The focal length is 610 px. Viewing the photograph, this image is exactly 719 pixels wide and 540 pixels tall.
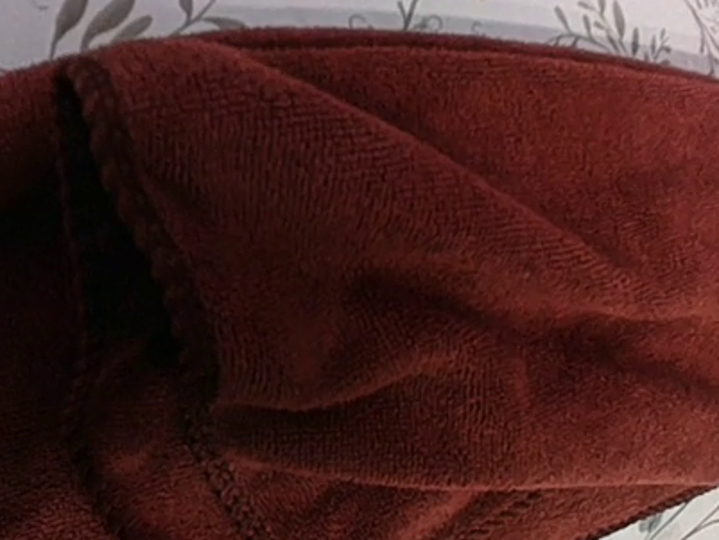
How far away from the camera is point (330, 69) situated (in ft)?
0.363

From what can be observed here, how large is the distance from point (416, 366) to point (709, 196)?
110mm

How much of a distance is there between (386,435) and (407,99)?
0.215ft

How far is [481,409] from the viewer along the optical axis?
0.119 m

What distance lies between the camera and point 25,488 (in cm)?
10.2

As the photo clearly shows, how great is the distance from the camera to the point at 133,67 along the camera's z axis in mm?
80

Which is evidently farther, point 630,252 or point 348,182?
point 630,252

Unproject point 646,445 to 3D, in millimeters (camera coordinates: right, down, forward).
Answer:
(75, 45, 143)

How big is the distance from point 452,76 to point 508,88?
15 millimetres

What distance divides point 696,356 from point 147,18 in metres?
0.169

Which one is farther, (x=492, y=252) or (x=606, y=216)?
(x=606, y=216)

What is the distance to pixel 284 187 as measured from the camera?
0.093 meters

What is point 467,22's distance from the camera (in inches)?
5.54

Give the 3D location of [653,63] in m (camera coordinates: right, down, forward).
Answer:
(0.083, -0.059, 0.154)

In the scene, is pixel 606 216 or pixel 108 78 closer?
pixel 108 78

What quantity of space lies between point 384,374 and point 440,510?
48 millimetres

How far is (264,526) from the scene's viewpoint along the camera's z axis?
12.0 centimetres

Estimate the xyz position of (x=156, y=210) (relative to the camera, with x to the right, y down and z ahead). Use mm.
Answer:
(-29, -9, 84)

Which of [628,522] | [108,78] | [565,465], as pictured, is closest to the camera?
[108,78]

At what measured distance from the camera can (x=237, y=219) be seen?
0.298 ft

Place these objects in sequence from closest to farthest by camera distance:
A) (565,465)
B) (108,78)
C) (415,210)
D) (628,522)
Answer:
1. (108,78)
2. (415,210)
3. (565,465)
4. (628,522)

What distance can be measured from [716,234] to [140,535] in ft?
0.553

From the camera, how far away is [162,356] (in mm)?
109
